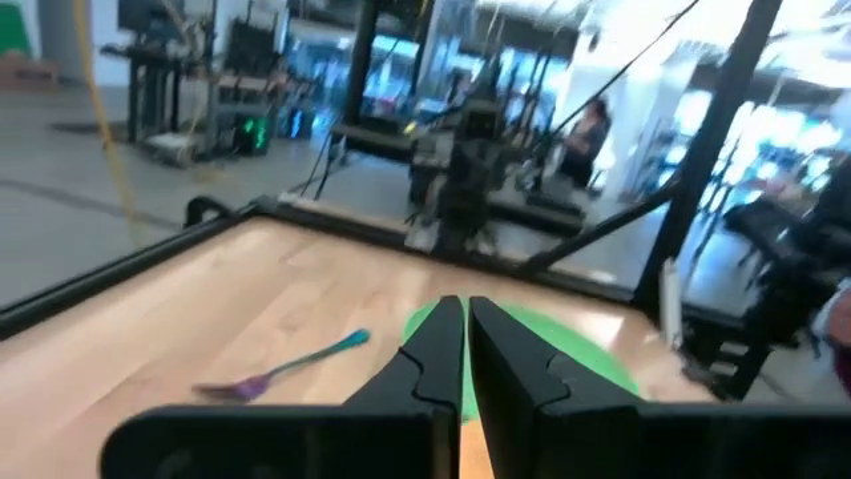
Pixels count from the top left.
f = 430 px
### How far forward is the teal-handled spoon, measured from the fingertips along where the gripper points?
Roughly 20.1 centimeters

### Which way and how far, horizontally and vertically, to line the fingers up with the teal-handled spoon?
Left 16.8 centimeters; down 18.6 centimeters

